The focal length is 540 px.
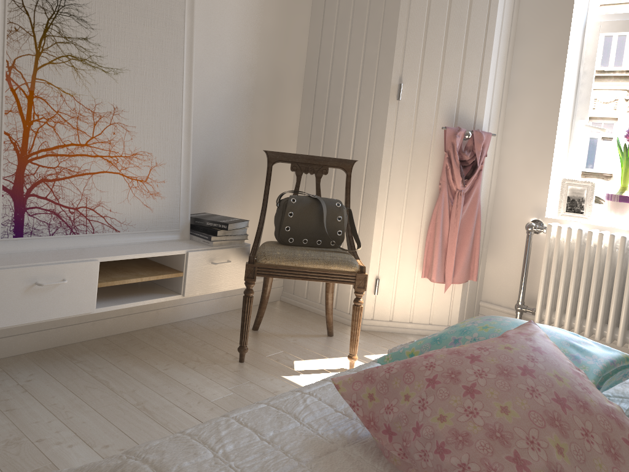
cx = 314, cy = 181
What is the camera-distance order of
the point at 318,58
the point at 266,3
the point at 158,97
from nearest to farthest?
the point at 158,97
the point at 266,3
the point at 318,58

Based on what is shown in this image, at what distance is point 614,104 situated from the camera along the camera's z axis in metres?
2.95

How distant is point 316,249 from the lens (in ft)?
7.89

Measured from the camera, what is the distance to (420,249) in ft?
9.47

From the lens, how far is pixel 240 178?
2909 millimetres

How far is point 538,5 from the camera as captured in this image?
2.97 metres

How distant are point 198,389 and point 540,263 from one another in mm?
1922

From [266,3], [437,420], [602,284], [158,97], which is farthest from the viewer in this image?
[266,3]

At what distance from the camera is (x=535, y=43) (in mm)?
2978

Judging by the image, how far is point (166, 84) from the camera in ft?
7.89

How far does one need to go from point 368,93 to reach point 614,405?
7.58ft

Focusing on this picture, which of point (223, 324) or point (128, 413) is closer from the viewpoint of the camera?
point (128, 413)

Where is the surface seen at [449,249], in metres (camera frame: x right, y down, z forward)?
(0.71, 0.36, 2.83)

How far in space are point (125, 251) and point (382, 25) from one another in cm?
171

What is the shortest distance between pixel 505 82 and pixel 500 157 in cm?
42

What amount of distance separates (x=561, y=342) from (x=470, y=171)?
192cm

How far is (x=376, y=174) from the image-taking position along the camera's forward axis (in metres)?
2.85

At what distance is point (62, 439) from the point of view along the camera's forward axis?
1.59 m

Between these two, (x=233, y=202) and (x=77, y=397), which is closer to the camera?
(x=77, y=397)

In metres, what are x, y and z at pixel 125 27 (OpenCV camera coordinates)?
(-0.79, -0.64, 2.25)

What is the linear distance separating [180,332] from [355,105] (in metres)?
1.47

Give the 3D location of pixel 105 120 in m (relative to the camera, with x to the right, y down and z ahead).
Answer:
(-0.84, -0.24, 2.18)
